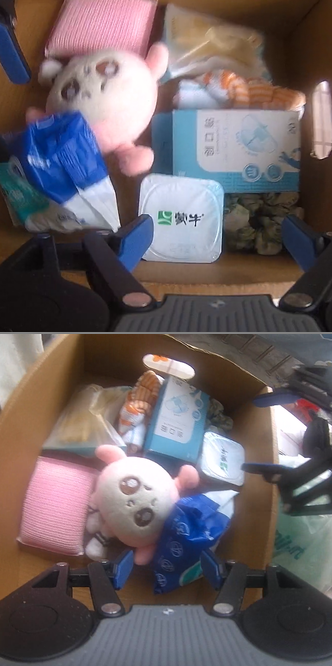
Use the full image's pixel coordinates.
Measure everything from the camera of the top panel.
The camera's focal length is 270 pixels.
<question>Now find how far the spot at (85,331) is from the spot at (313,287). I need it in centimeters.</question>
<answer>6.1 centimeters</answer>
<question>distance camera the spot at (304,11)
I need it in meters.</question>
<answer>0.237 meters</answer>
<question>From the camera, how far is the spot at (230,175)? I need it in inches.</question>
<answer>8.2 inches</answer>
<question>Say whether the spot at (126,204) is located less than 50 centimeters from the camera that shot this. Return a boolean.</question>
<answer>true</answer>
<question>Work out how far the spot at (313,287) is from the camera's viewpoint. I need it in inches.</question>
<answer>2.5 inches</answer>
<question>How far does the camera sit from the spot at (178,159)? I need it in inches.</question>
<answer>8.4 inches</answer>
